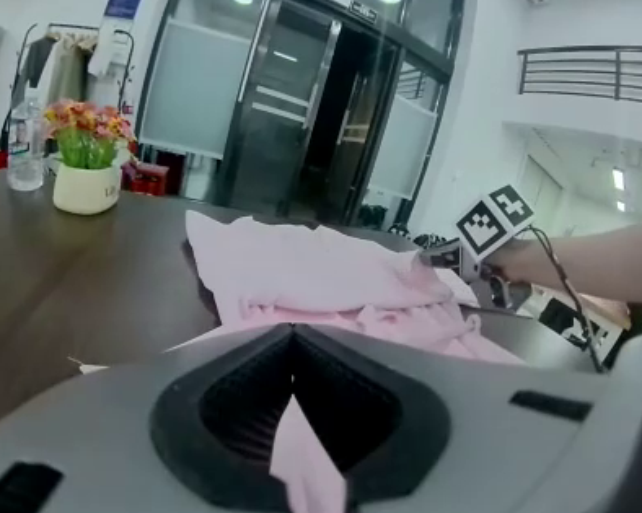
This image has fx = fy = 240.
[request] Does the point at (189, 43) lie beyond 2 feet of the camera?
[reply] Yes.
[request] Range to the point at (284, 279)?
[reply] Approx. 1.1 feet.
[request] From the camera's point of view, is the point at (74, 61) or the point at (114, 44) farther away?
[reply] The point at (114, 44).
